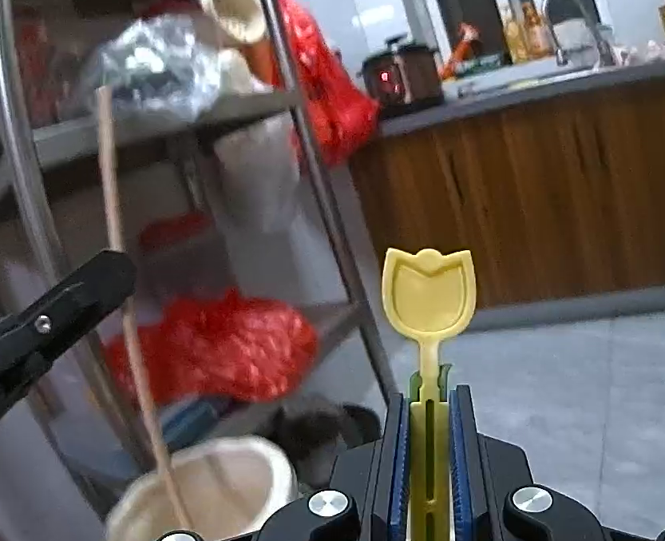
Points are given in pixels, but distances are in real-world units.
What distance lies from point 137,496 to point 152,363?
55.4 cm

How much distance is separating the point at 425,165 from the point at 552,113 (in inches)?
17.45

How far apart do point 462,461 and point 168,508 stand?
0.462ft

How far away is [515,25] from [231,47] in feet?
4.02

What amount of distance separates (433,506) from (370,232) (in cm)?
165.7

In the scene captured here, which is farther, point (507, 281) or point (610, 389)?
point (507, 281)

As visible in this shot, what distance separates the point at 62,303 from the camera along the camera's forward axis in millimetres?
137

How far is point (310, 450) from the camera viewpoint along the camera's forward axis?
42.04 inches

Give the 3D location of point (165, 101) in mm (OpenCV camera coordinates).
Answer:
(-229, -220, 602)

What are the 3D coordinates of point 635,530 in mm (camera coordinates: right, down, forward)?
(531, 481, 678)

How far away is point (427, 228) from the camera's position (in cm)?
162.2

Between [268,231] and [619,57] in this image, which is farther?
[619,57]

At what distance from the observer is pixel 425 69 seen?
160.3cm

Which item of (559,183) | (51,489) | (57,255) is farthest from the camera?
(559,183)

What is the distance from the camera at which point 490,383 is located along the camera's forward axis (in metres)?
1.34

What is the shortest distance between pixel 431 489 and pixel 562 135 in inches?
55.70

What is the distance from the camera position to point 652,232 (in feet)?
4.04

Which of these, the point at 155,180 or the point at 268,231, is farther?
the point at 268,231

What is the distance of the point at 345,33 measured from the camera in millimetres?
1813

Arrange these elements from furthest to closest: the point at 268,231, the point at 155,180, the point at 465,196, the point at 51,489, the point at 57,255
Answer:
the point at 465,196
the point at 268,231
the point at 155,180
the point at 51,489
the point at 57,255

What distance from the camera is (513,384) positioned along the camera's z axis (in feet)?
4.23

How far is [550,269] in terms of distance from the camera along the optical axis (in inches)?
56.97

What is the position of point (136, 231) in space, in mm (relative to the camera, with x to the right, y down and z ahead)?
(-417, -83, 976)
